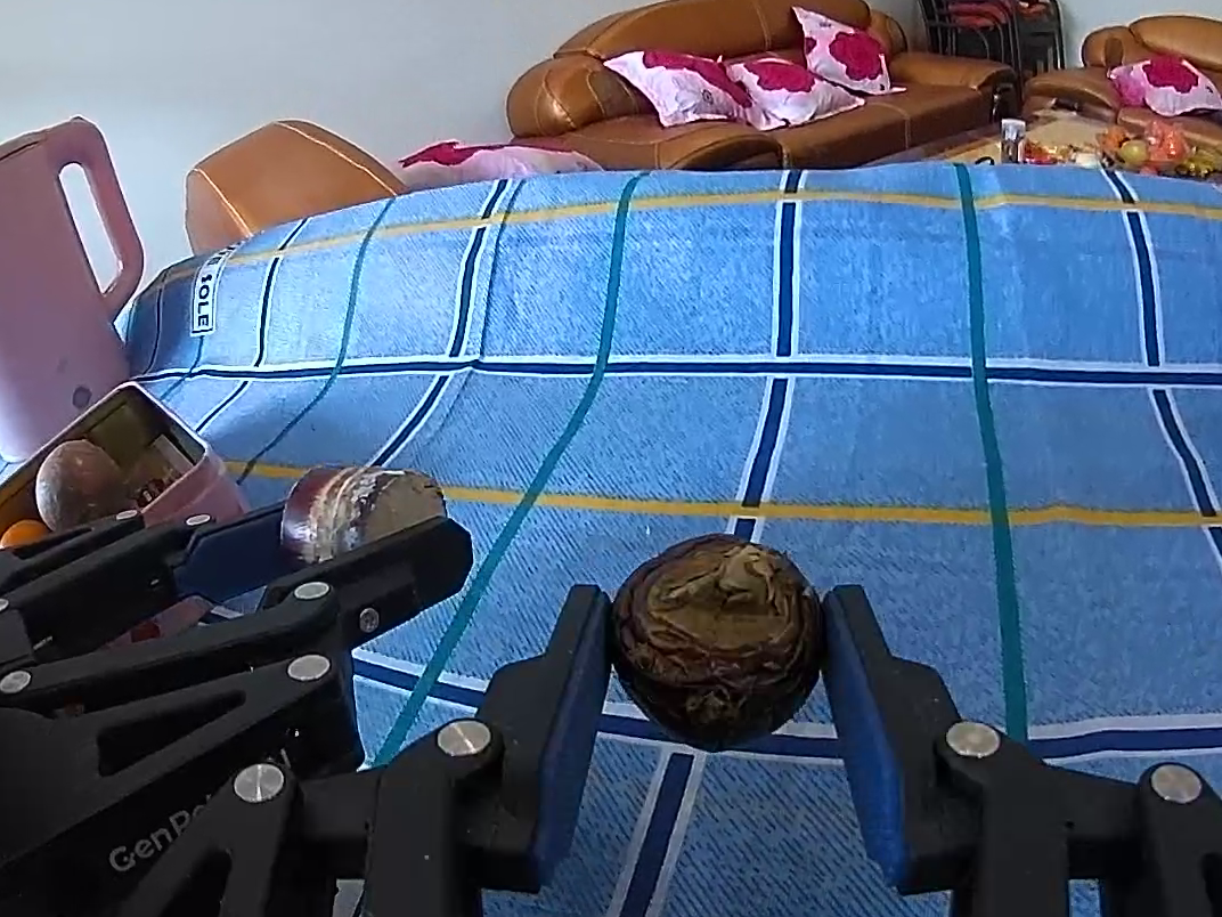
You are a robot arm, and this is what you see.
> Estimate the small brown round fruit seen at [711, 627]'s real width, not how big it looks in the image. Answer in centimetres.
3.5
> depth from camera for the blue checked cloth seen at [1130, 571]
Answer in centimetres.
17.5
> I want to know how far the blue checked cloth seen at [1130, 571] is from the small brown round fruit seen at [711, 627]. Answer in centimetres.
14.0
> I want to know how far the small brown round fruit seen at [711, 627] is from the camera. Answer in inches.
4.3
